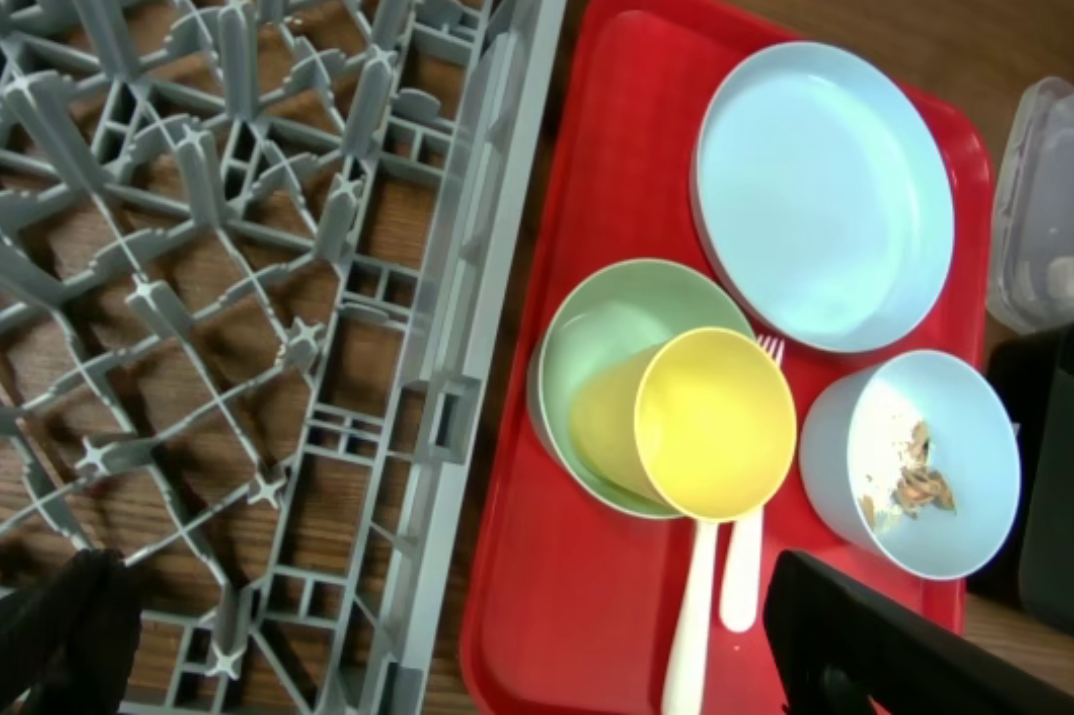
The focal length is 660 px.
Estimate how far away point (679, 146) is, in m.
0.377
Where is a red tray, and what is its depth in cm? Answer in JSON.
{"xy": [580, 566], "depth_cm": 33.2}
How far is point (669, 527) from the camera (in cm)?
34.8
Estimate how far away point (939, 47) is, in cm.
44.7
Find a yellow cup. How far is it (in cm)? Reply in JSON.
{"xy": [683, 432], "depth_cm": 32.0}
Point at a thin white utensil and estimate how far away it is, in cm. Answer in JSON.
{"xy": [738, 606], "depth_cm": 34.5}
